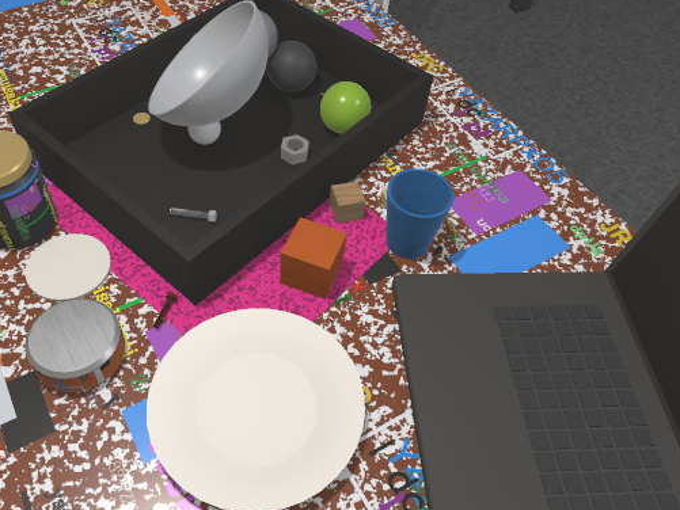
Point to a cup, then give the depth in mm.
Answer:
(421, 200), 711 mm

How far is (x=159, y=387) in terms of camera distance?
57.6cm

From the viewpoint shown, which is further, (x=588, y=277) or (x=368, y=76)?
(x=368, y=76)

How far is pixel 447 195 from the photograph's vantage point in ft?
2.225

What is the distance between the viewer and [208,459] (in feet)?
1.805

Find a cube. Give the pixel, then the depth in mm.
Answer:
(346, 202), 714 mm

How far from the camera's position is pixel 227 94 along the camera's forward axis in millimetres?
671

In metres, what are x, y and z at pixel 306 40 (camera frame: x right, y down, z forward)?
(-0.047, -0.300, 0.891)

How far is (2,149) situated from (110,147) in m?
0.172

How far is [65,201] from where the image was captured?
0.721 meters

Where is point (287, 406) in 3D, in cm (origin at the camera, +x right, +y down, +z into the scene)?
(-4.9, 13.8, 59.1)

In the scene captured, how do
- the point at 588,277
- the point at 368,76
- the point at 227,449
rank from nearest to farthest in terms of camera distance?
the point at 227,449
the point at 588,277
the point at 368,76

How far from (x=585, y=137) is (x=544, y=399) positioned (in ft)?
4.668

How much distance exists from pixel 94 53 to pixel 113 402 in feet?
1.783

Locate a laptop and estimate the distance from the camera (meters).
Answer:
(587, 396), 0.617 meters

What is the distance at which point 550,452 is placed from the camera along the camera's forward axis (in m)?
0.579

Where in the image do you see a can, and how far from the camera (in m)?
(75,345), 0.574 m

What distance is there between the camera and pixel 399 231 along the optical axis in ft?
2.220

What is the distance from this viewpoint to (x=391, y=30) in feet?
3.236

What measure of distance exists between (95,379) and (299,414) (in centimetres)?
18.8

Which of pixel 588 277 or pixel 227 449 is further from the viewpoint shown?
pixel 588 277
